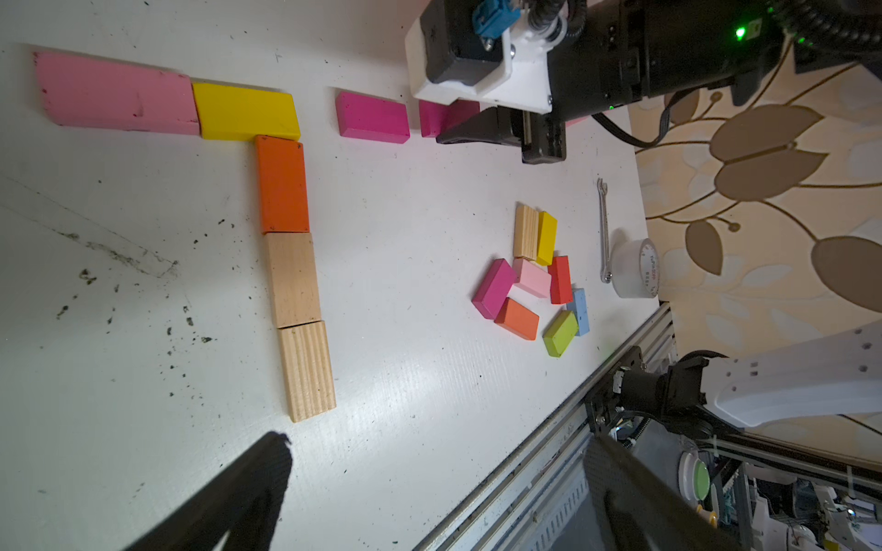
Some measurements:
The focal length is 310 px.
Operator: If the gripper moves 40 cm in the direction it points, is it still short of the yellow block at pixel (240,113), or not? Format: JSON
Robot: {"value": false}
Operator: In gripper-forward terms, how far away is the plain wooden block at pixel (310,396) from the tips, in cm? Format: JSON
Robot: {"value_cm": 9.0}
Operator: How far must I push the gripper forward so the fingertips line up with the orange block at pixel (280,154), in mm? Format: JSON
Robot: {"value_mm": 159}
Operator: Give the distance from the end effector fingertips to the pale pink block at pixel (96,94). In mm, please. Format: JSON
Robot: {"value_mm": 232}
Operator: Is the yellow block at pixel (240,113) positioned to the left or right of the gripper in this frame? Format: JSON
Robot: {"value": "left"}
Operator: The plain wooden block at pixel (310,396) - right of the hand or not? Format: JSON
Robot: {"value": false}
